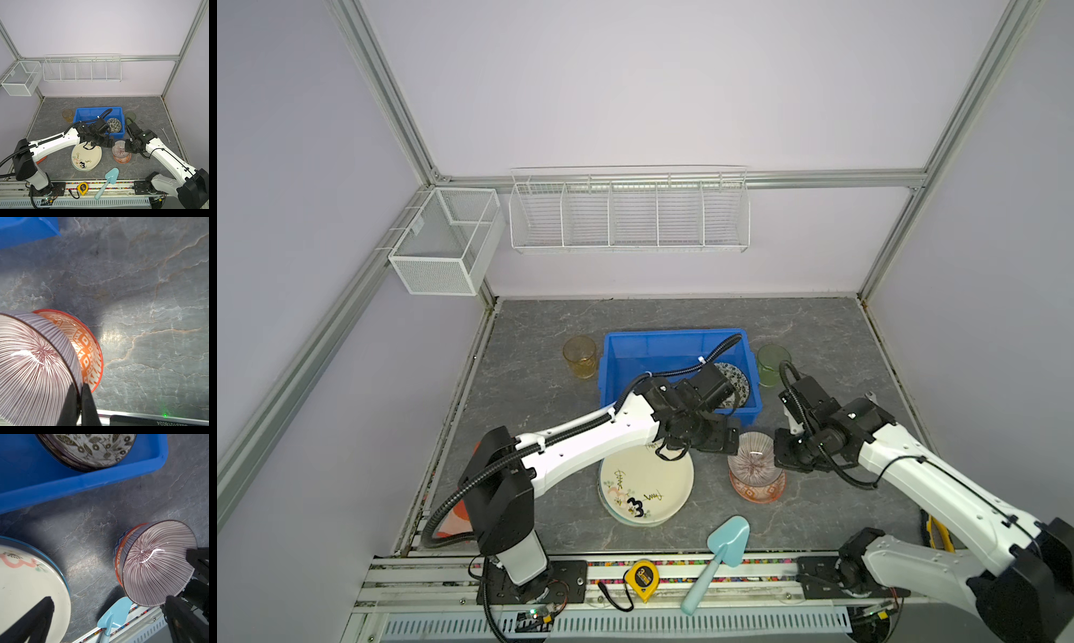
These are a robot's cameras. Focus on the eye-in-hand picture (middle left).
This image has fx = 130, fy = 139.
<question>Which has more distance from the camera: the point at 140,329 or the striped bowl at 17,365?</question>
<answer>the point at 140,329</answer>
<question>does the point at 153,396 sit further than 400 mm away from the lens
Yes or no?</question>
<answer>no</answer>
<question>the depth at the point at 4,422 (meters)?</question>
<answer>0.255 m</answer>
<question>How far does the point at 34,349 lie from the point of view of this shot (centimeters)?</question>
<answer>13.0 cm</answer>
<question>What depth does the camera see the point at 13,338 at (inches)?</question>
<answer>4.5 in</answer>
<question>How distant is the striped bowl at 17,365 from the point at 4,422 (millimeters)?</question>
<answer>258 mm</answer>
